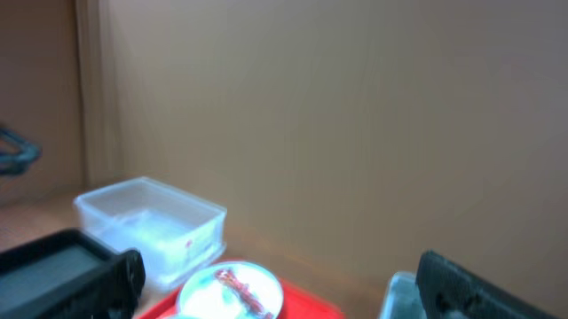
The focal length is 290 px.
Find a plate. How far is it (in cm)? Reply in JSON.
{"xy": [208, 300], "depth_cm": 53.2}
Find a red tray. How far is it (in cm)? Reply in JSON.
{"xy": [304, 306], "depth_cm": 54.4}
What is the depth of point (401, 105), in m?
0.527
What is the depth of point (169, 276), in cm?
55.9
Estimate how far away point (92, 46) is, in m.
0.899
